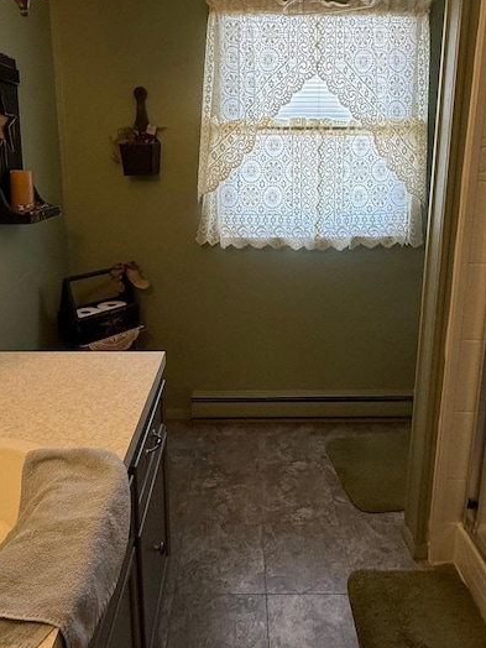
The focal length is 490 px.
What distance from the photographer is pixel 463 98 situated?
138 cm

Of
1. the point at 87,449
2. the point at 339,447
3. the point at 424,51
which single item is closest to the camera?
the point at 87,449

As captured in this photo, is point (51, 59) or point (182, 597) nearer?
point (182, 597)

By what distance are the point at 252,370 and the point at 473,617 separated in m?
1.41

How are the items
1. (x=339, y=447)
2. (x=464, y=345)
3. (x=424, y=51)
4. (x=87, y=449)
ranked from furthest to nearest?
(x=339, y=447)
(x=424, y=51)
(x=464, y=345)
(x=87, y=449)

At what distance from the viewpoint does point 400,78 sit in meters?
2.16

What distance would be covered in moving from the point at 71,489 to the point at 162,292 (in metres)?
1.75

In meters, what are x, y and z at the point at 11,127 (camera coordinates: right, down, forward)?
(-0.85, -0.73, 1.73)

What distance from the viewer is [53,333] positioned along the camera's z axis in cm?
230

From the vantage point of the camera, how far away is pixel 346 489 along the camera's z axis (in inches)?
90.3

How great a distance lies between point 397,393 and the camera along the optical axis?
276 cm

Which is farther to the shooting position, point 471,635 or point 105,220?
point 105,220

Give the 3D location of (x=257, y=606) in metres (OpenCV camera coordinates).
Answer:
(0.05, 0.91, 1.77)

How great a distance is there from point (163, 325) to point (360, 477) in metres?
1.21

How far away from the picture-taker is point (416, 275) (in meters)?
2.56

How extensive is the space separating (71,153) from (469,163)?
1.81m

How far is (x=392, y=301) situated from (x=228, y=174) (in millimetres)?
1098

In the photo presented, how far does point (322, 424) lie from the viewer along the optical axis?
9.11ft

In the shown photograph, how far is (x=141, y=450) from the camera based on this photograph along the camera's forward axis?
4.05 feet

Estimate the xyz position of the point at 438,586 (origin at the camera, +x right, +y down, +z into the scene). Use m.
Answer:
(0.67, 0.88, 1.81)

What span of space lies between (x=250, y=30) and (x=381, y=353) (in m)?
1.77

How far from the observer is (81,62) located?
218cm
